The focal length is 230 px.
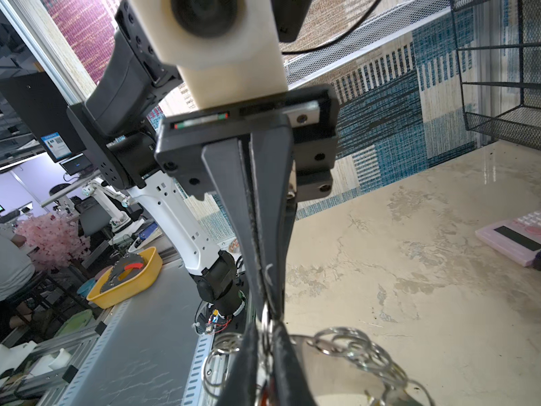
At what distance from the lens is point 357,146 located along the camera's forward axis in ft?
2.268

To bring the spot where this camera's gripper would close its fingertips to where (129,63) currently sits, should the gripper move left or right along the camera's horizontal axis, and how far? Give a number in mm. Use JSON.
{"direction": "left", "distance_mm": 140}

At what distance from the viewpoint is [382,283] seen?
0.433 m

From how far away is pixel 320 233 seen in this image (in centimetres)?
62.5

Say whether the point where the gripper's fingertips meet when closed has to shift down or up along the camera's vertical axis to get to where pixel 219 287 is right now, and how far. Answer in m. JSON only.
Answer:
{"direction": "down", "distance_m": 0.114}

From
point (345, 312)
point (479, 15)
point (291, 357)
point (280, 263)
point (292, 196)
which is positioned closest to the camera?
point (291, 357)

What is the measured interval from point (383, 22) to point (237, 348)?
67.6 cm

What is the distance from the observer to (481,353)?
0.300 metres

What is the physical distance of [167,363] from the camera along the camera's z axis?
1.626 feet

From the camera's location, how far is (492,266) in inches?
14.79

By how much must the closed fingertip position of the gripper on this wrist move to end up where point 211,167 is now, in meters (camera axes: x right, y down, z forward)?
(-0.026, -0.065, 0.016)

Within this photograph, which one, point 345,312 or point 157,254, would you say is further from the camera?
point 157,254

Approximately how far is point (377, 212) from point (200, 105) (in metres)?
0.572

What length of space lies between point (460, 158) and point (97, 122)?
2.685ft

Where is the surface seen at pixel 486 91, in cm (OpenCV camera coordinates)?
(55.6, -27.0, 59.6)

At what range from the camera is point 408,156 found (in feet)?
2.307

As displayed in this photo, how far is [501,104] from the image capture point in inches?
22.63

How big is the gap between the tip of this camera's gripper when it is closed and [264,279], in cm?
1.9

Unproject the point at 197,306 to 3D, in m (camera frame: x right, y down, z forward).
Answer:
(-0.194, 0.255, 0.603)

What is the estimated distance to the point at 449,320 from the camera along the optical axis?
0.342 m

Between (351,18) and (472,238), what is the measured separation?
1.727ft

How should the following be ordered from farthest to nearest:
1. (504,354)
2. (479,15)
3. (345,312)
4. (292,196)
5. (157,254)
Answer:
(157,254) → (479,15) → (345,312) → (504,354) → (292,196)

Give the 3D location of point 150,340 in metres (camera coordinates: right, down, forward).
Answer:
(-0.303, 0.325, 0.572)

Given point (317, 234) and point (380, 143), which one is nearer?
point (317, 234)

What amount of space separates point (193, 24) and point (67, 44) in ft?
2.595

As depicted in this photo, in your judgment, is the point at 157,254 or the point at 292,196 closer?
the point at 292,196

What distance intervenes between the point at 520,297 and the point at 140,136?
61.5cm
